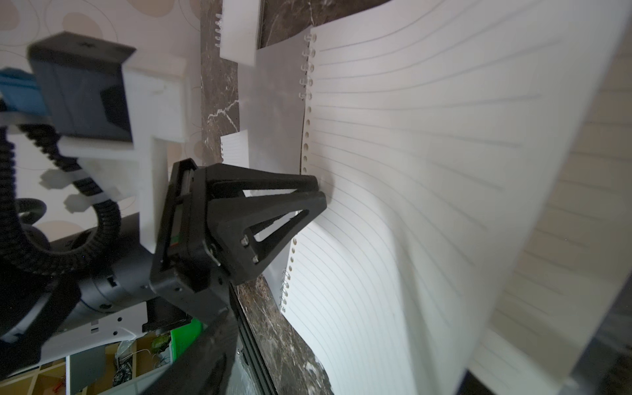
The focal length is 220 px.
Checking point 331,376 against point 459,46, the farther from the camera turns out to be point 331,376.
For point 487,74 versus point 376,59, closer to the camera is point 487,74.
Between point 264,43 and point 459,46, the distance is 227mm.
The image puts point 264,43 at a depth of 257mm.
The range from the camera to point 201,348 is 71mm.
